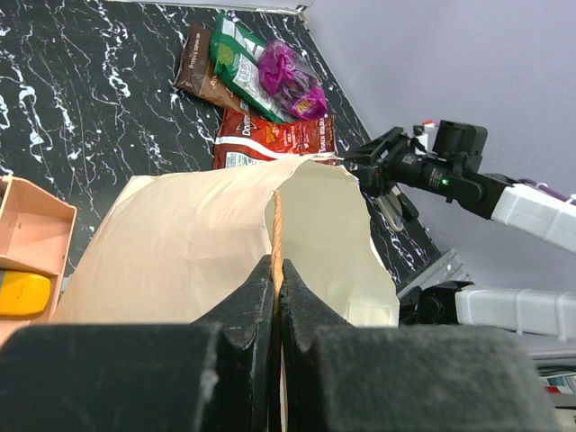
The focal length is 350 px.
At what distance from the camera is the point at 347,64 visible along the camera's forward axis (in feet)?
2.986

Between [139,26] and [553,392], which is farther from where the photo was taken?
[553,392]

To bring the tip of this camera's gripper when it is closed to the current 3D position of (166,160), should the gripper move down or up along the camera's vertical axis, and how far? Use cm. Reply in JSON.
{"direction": "up", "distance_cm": 11.0}

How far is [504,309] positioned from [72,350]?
0.595 meters

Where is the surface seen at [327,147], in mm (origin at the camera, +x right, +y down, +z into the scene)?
(86, -134, 664)

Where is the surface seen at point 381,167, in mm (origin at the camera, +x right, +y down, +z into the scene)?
(172, -88, 610)

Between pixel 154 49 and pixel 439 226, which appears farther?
pixel 439 226

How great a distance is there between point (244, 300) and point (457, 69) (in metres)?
0.803

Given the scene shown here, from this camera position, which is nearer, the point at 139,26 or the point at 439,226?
the point at 139,26

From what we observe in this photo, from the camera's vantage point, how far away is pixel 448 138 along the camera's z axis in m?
0.544

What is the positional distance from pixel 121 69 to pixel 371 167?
1.465 ft

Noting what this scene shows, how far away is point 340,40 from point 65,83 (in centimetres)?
66.9

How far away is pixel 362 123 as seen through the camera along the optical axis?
877 mm

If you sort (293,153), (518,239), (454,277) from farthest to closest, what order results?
(454,277) → (518,239) → (293,153)

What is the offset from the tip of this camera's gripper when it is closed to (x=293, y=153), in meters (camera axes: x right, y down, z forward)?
(0.025, -0.142, 0.521)

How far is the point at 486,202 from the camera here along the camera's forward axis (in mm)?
505

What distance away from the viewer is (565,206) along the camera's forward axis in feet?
1.475

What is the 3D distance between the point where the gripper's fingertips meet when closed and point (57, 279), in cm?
35.0

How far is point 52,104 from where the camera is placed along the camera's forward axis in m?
0.492

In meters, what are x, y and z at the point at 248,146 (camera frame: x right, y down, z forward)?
(-0.057, -0.125, 0.612)

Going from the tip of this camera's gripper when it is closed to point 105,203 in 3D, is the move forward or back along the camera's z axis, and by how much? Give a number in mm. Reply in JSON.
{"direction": "forward", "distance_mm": 328}

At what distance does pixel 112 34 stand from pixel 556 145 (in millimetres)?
815

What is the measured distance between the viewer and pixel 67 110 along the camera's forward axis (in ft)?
1.639

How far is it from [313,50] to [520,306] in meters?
0.725

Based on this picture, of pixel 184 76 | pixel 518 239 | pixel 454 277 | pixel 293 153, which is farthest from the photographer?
pixel 454 277

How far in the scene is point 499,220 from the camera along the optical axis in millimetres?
497

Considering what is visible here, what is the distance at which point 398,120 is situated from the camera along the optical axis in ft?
2.791
